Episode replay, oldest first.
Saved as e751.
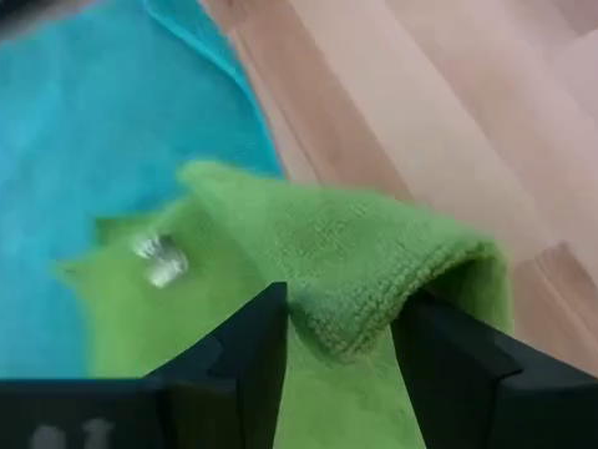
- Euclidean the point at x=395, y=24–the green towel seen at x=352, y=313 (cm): 18
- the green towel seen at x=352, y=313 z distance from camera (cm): 9
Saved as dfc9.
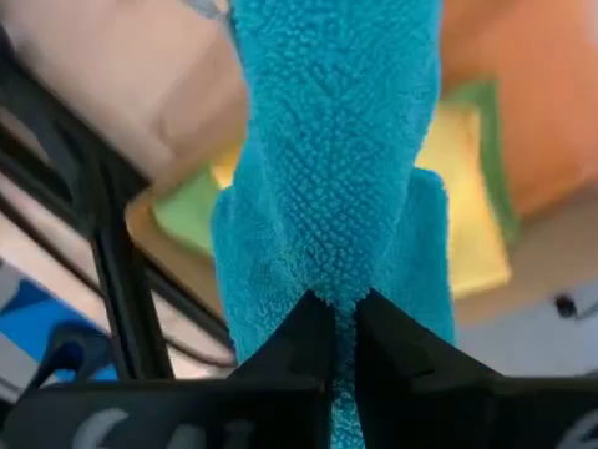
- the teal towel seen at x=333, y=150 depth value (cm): 9
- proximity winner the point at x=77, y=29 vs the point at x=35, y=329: point at x=77, y=29
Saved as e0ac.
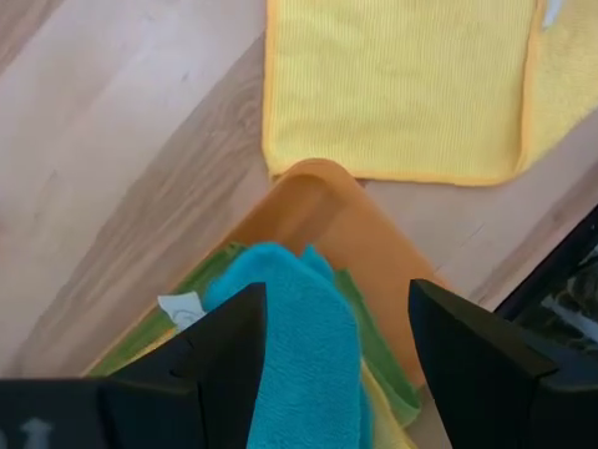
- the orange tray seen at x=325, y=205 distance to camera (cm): 25
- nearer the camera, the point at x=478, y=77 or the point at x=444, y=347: point at x=444, y=347
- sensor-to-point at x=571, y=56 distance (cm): 25
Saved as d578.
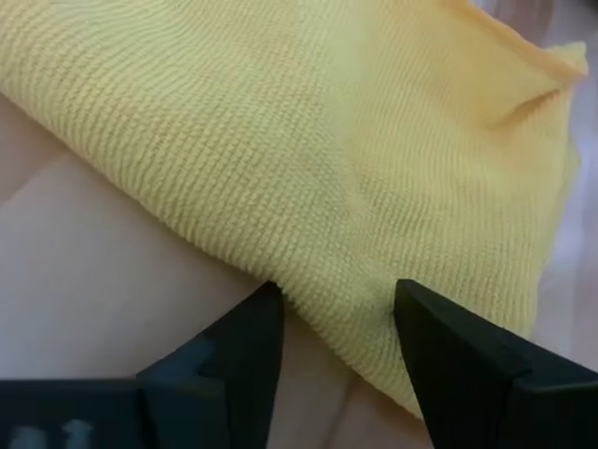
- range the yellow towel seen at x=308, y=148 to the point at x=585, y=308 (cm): 12
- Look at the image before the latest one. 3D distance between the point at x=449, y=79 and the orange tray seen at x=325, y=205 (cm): 11
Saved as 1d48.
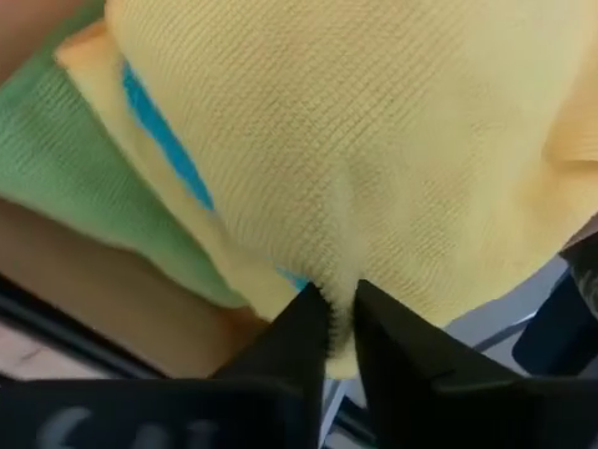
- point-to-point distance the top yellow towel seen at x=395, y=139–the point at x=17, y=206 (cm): 14
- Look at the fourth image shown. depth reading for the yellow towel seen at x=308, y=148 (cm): 10
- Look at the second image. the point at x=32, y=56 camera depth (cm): 26
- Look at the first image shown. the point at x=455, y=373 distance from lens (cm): 7
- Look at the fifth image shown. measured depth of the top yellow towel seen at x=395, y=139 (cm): 10
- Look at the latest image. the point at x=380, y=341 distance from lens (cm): 8
